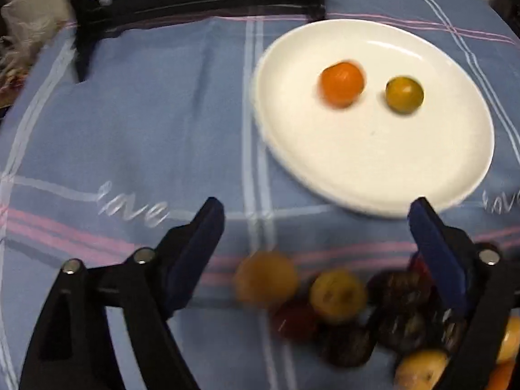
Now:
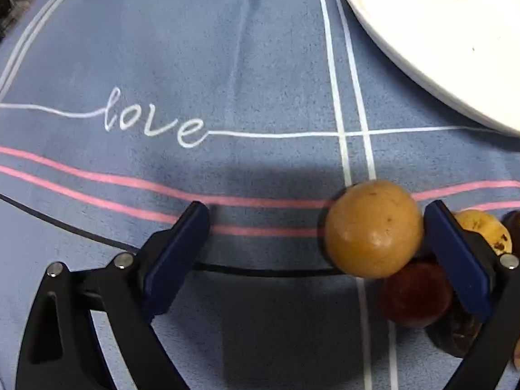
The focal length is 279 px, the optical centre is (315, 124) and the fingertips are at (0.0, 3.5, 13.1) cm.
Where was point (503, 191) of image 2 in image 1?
[381, 253]
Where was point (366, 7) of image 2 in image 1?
[270, 121]
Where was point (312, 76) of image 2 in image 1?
[235, 173]
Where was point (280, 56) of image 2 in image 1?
[214, 156]
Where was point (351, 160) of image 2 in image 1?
[258, 232]
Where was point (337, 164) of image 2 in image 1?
[246, 236]
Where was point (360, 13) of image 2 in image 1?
[262, 131]
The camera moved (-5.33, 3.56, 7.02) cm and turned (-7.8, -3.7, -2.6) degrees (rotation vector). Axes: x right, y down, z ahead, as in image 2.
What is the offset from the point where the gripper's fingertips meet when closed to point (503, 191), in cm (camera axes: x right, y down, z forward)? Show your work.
Match in image 1: (381, 253)
Lens distortion: too large to triangulate
Estimated depth ≈ 14.4 cm
Right of the camera ≈ 12.0 cm
Down from the camera ≈ 4.2 cm
From the fingertips = (right, down, depth) − fingertips = (12.0, 4.2, 14.4) − (0.0, 3.5, 13.1) = (12.0, 0.7, 1.3) cm
Between the fingers? no
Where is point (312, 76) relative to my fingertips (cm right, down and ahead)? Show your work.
Match in image 1: (235, 173)
Lens distortion: too large to triangulate
Estimated depth ≈ 16.6 cm
Right of the camera = (x − centre x) × depth / focal length = (312 − 315) × 16.6 / 279 = -0.2 cm
Down from the camera = (y − centre y) × depth / focal length = (76 − 124) × 16.6 / 279 = -2.9 cm
From the fingertips = (right, down, depth) − fingertips = (-0.2, -2.9, 16.6) − (0.0, 3.5, 13.1) = (-0.2, -6.4, 3.5) cm
Between the fingers? no
